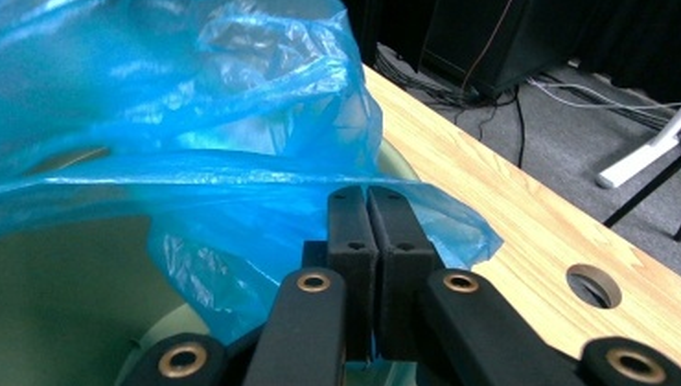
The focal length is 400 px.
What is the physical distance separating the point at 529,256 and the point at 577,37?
190.3 cm

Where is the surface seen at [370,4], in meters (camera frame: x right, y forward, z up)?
(0.109, 1.472, 0.686)

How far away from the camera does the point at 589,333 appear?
355 millimetres

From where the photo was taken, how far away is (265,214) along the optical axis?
0.124 metres

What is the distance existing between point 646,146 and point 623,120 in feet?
0.761

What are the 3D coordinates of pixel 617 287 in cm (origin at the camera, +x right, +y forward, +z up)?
(26.6, 39.2, -9.2)

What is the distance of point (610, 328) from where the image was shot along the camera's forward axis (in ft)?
1.182

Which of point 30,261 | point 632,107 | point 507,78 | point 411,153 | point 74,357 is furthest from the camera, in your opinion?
point 632,107

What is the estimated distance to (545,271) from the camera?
39.9cm

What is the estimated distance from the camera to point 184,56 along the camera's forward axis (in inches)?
5.77

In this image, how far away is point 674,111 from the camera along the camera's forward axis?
5.674 ft

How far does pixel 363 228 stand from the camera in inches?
3.45

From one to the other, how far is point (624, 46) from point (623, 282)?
1850mm

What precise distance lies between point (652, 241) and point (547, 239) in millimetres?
1133

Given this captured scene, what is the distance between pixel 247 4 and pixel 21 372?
0.682 feet

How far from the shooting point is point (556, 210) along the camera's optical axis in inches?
18.09

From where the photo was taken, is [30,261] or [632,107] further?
[632,107]

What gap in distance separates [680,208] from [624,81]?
2.402 ft

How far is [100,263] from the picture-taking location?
0.743 feet

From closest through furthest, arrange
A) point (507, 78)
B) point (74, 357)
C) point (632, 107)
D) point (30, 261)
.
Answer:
point (30, 261), point (74, 357), point (507, 78), point (632, 107)

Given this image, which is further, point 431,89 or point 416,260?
point 431,89

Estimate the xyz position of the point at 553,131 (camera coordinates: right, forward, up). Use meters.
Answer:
(0.853, 1.646, 0.247)

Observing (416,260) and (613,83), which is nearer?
(416,260)
